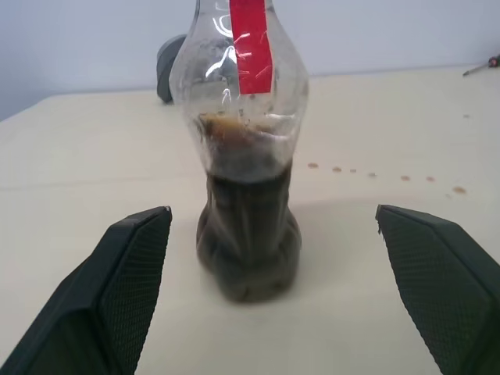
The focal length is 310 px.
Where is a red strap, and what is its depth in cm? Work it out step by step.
Position in the image: (251, 36)
Edges: (234, 48), (269, 44)
Apparent size = sqrt((269 - 234)^2 + (48 - 44)^2) = 35 px
Real size ≈ 1.2 cm
Distance = focal length * real size / apparent size = 310 * 1.2 / 35 = 10.6 cm
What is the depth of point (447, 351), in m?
0.068
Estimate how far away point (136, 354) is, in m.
0.071
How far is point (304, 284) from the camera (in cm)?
16.8
